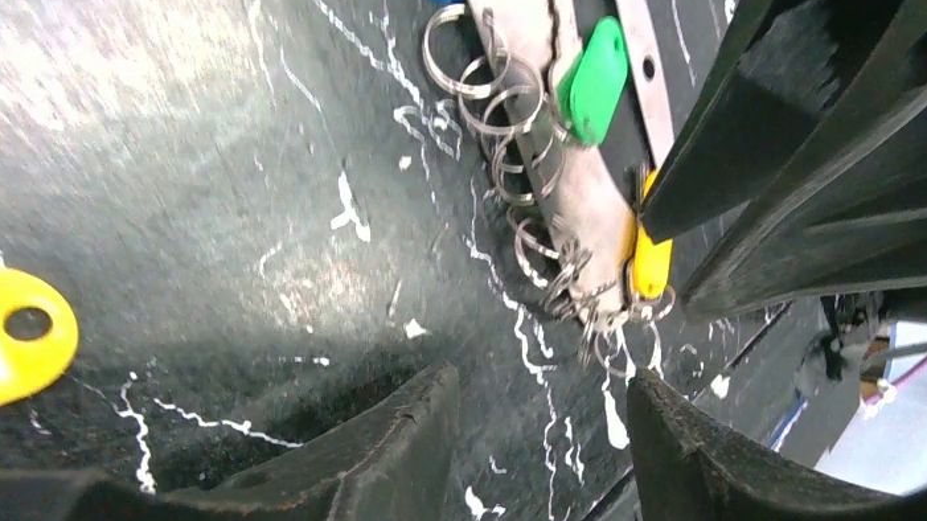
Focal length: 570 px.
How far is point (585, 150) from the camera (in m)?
0.188
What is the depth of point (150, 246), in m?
0.108
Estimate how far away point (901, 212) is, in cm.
12.6
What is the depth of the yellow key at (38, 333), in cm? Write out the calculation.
Actual size: about 1.9 cm
Opposite edges: (38, 279), (38, 390)
Size in pixels = 390 - 279 = 111 px
Distance from the camera = focal length * actual size / size in pixels = 570 * 1.9 / 111 = 9.8 cm
